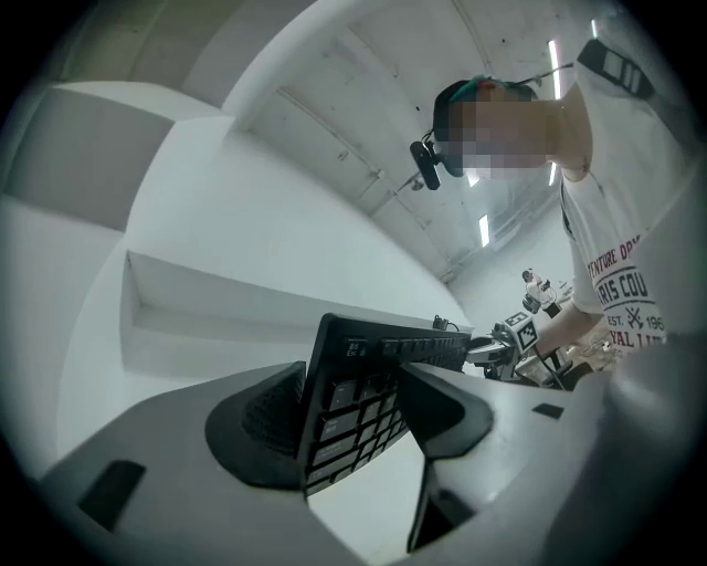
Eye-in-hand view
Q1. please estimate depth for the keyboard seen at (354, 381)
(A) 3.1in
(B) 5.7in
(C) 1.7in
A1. A

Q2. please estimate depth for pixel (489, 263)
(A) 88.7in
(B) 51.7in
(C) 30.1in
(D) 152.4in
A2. D

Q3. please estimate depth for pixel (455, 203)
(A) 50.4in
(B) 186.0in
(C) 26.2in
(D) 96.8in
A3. D

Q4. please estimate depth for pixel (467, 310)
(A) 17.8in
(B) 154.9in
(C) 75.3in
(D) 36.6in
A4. B

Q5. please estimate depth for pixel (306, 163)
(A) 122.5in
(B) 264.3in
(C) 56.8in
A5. C

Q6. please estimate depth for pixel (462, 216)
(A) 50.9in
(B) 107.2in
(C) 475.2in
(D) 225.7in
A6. B

